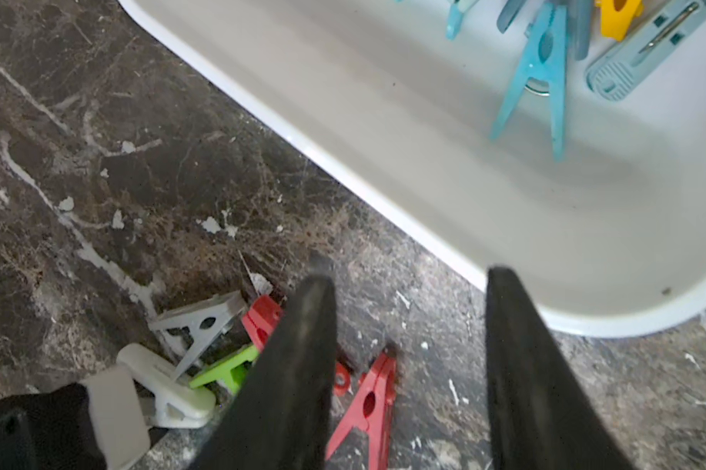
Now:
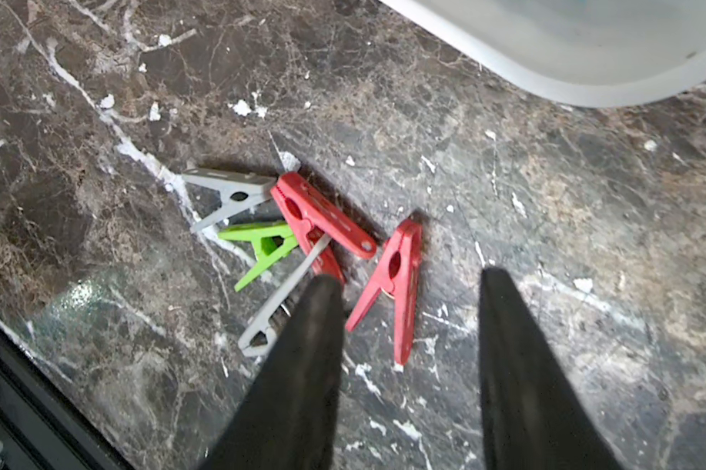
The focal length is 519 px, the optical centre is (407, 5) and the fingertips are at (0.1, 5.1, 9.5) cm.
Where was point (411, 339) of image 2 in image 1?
[385, 468]
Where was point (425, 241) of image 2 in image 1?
[399, 375]
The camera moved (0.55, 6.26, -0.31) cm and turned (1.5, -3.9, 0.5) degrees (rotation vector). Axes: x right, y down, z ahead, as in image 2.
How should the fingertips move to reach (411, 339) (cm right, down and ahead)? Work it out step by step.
Same point in image 1: (385, 468)
Lens distortion: small
Without the rotation = (385, 468) rotated by (-1.5, 3.9, -0.5) degrees = (424, 493)
Disparity in y = 493 − 339 = 154 px
Pixels from centre = 493 − 5 = 488 px
Depth = (focal length × move down − pixels from centre × move ahead) / disparity = (519 × 6.26 − 488 × (-0.31)) / 154 = (3248.94 − (-151.28)) / 154 = 3400.22 / 154 = 22.1 cm
Right of the camera ≈ 0.2 cm
Down from the camera ≈ 13.3 cm
Offset = (right, down, depth) − fingertips = (0.2, 13.3, 22.1) − (0.1, 5.1, 9.5) = (0.1, 8.2, 12.6) cm
Between the fingers? no
